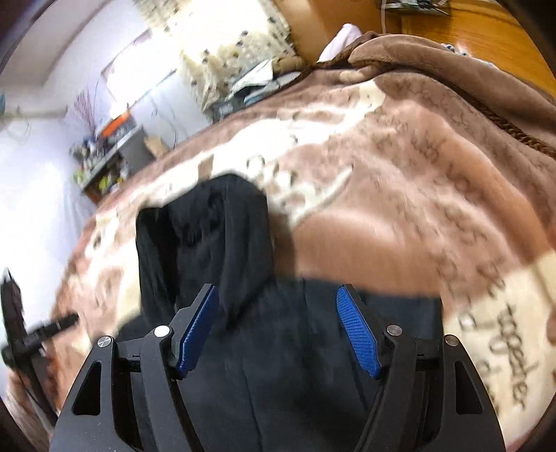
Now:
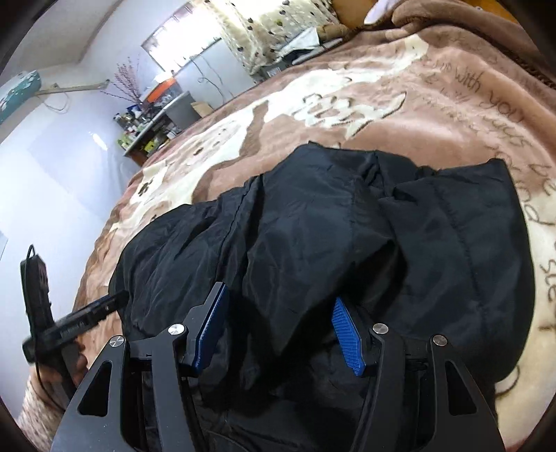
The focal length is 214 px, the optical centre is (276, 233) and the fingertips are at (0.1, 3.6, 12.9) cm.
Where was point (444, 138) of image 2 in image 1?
[385, 245]
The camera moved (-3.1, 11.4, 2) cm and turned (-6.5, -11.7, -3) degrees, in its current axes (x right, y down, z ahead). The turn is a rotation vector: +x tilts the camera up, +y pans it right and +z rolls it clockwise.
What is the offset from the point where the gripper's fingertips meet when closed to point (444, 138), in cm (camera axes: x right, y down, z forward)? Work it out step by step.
Match in image 1: (385, 245)
Lens distortion: too large to triangulate
Depth ≈ 18.2 cm
Right of the camera ≈ 20.7 cm
Down from the camera ≈ -11.7 cm
Offset = (right, down, depth) - fingertips = (20.7, -11.7, 18.2) - (0.1, 3.6, 12.9) = (20.6, -15.3, 5.3) cm
If I closed now, would that point be between the fingertips? no
